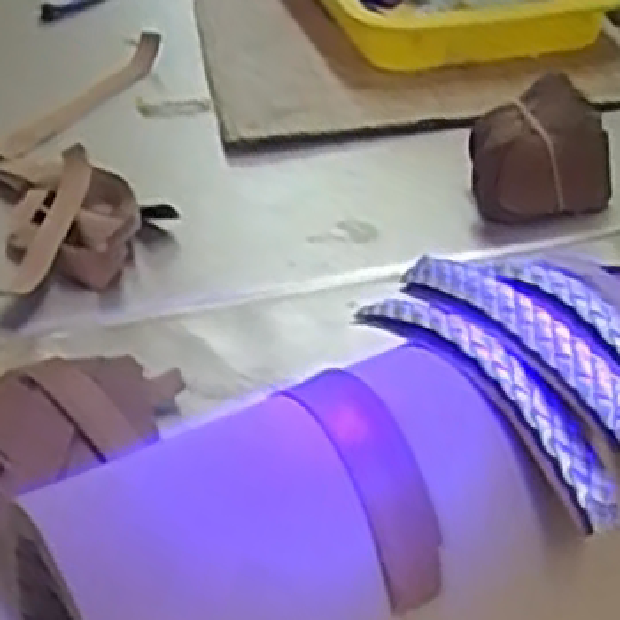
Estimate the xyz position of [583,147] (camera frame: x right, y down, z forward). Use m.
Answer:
(0.140, -0.083, 0.597)

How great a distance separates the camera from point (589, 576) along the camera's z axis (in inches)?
13.22

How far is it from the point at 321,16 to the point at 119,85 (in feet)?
0.463

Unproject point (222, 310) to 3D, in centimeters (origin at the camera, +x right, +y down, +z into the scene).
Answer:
(-4.0, 0.1, 55.6)

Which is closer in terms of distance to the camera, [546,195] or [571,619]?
[571,619]

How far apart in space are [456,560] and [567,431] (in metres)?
0.048

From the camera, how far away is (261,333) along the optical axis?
0.538 metres

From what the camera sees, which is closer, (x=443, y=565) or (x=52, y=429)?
(x=443, y=565)

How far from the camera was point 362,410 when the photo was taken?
1.076ft

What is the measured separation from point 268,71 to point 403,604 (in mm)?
492

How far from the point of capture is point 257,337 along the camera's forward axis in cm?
53.8

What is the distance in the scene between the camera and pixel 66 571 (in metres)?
0.289

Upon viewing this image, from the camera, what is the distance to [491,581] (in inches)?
12.65

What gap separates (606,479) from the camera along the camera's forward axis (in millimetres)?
319

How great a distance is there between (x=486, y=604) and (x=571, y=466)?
0.046 metres

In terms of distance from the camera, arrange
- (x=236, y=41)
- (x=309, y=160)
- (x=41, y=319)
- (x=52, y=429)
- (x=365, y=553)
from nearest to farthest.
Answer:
(x=365, y=553) < (x=52, y=429) < (x=41, y=319) < (x=309, y=160) < (x=236, y=41)

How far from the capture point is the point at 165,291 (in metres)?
0.587

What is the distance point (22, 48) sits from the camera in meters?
0.824

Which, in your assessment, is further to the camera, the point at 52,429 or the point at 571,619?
the point at 52,429

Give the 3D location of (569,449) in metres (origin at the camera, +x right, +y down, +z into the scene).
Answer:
(0.072, 0.039, 0.322)

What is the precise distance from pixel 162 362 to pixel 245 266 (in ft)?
0.318

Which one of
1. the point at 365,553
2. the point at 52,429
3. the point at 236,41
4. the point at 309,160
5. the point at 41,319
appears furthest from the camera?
the point at 236,41
